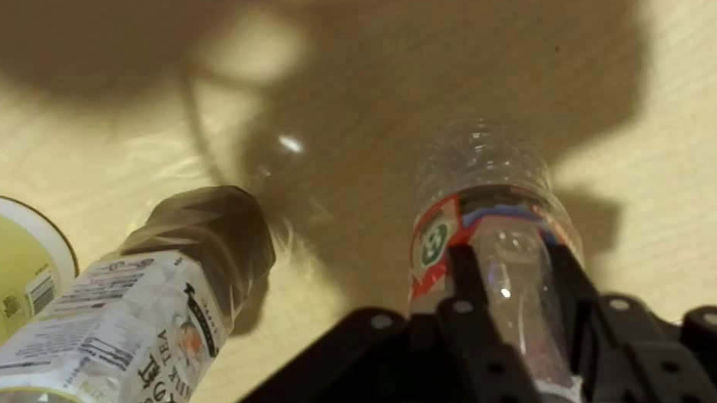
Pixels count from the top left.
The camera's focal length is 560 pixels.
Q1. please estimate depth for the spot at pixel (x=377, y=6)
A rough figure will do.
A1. 280 mm

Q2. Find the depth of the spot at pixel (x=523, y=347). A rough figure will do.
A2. 144 mm

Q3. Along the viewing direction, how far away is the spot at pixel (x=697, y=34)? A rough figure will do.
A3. 260 mm

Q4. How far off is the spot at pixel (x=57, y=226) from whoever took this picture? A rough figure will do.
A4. 365 mm

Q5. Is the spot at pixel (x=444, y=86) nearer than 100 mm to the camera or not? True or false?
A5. false

